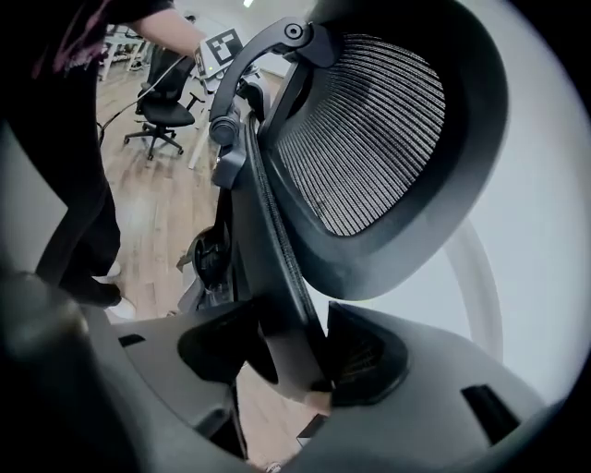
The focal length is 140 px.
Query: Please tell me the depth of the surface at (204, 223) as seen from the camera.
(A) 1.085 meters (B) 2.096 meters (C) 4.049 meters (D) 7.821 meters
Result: A
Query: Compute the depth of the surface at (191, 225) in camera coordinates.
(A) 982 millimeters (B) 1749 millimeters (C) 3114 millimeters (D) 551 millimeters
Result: A
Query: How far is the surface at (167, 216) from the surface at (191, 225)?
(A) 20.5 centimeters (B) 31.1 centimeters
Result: A
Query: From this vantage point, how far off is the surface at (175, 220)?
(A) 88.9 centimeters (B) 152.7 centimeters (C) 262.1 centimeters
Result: A
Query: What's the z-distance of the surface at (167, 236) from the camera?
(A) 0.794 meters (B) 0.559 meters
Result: A
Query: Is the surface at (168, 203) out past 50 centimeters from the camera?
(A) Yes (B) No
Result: A
